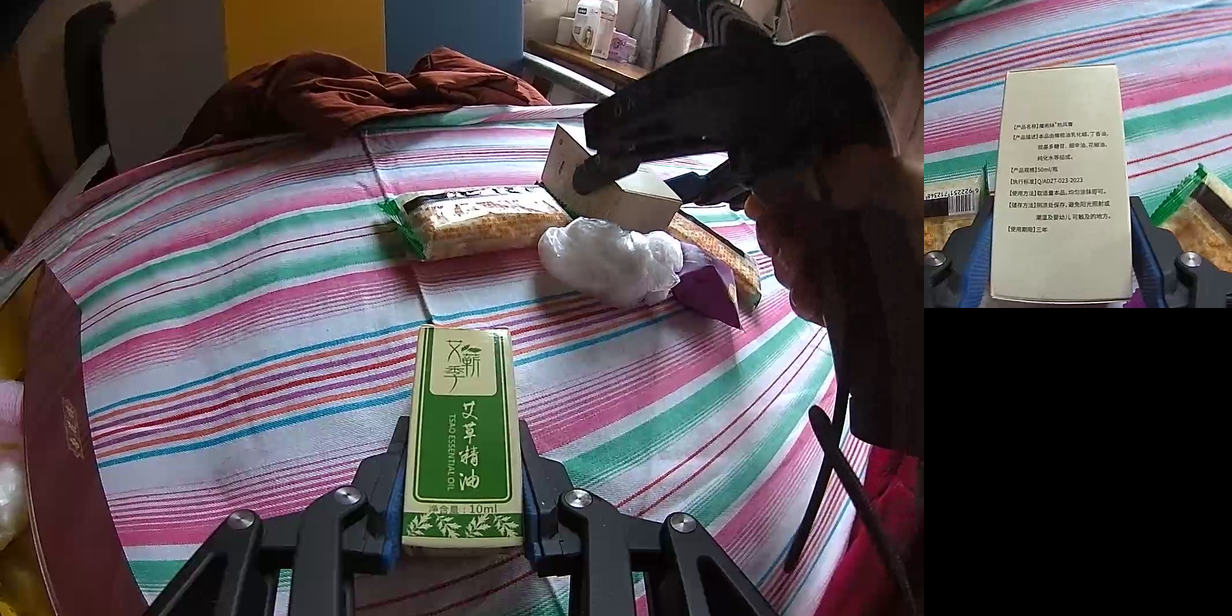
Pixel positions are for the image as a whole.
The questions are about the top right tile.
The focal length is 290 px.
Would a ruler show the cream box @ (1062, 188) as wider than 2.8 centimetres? Yes
